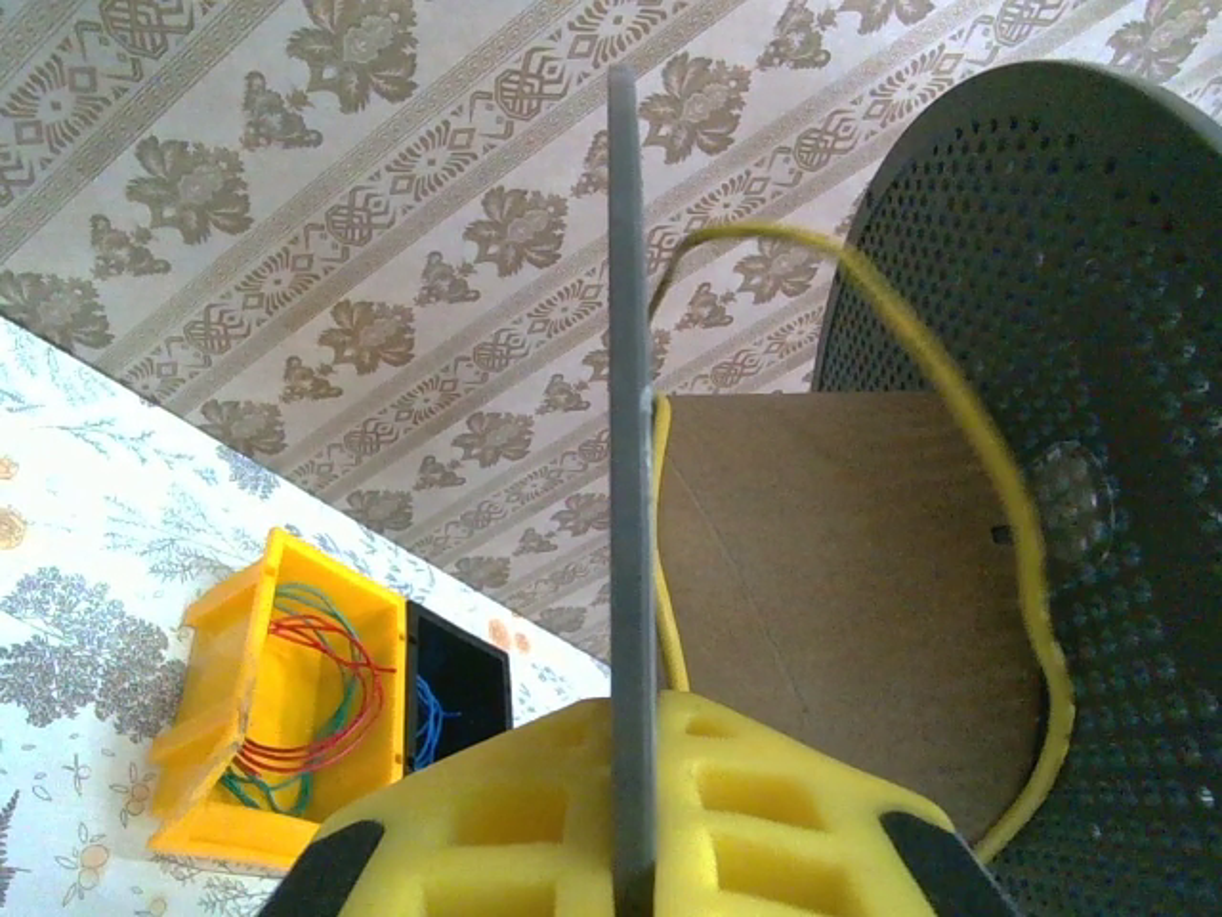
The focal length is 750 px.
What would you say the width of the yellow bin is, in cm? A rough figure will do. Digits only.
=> 13
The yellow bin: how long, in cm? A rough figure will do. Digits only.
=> 19
